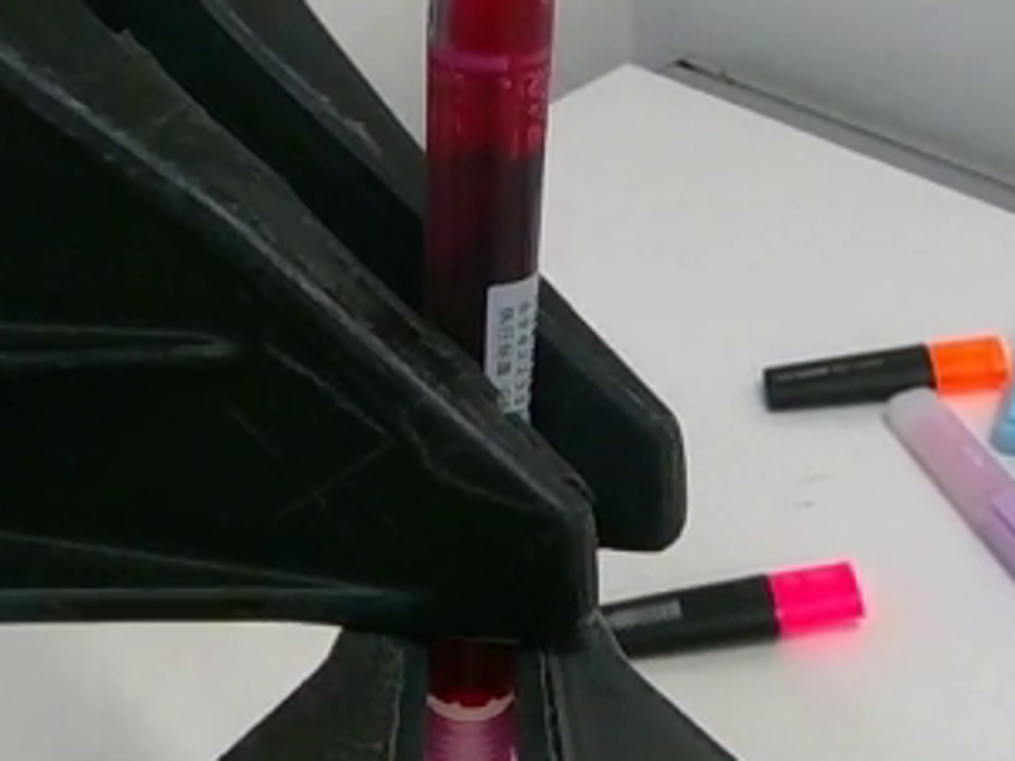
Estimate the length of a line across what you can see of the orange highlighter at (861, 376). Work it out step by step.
Actual span: about 10.6 cm
Opposite edges: (767, 386), (1010, 361)
Span in the image = sqrt((1010 - 767)^2 + (386 - 361)^2) = 244 px
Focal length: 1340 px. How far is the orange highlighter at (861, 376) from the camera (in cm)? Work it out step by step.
Distance from the camera = focal length * actual span / span in the image = 1340 * 10.6 / 244 = 58.2 cm
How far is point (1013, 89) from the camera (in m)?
0.752
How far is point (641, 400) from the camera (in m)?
0.124
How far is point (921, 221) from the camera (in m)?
0.699
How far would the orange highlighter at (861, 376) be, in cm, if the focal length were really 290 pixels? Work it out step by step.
Distance from the camera = focal length * actual span / span in the image = 290 * 10.6 / 244 = 12.6 cm
